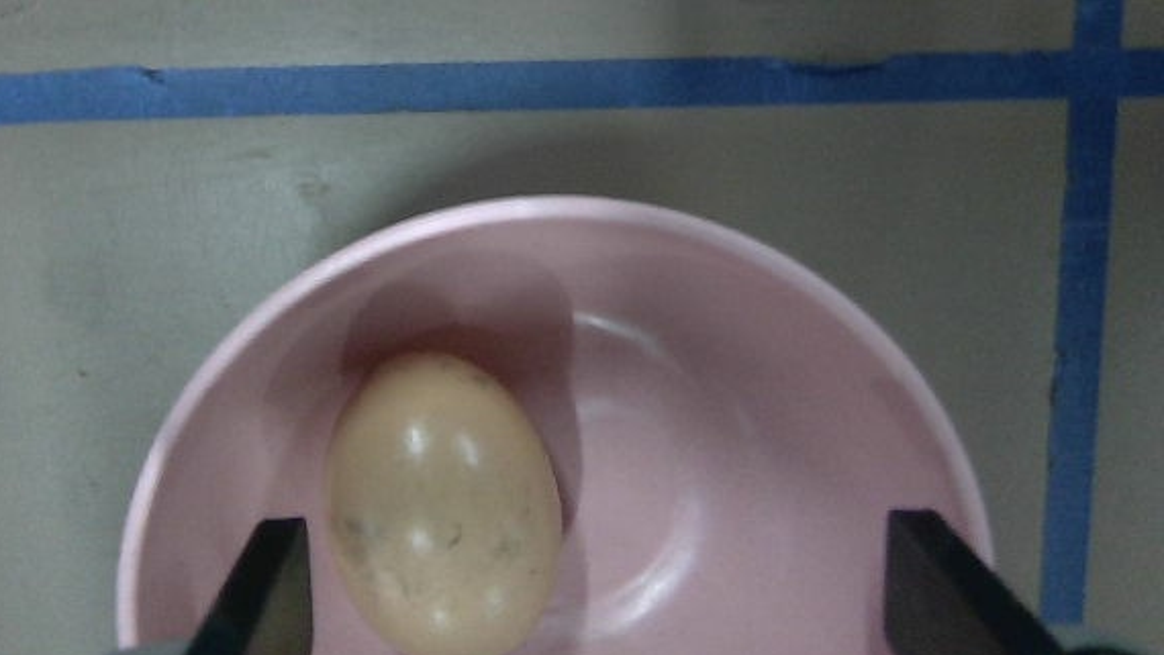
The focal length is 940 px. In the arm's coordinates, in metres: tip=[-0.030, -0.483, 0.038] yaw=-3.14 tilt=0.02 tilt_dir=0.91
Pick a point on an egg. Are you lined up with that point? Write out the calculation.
Egg: pixel (444, 498)
Spot straight below the gripper: (579, 464)
Gap right in the image ≈ -0.025 m
Gap up in the image ≈ 0.006 m, ignoring height (the point only appears below the landing spot because of the viewpoint)
Image right, in the arm's axes = (cos(yaw), sin(yaw)) = (cos(-3.14), sin(-3.14)) = (-1.000, -0.002)
Image up, in the arm's axes = (-sin(yaw), cos(yaw)) = (0.002, -1.000)
Move = gap right × image right + gap up × image up = -0.025 × (-1.000, -0.002) + 0.006 × (0.002, -1.000) = (0.025, -0.006) m
Target = tip + move = (-0.030, -0.483) + (0.025, -0.006) = (-0.005, -0.489) m
Length of the move = √(0.025² + (-0.006)²) = 0.026 m
Lined up (within 0.02 m)? 0.026 ≥ 0.02, so no
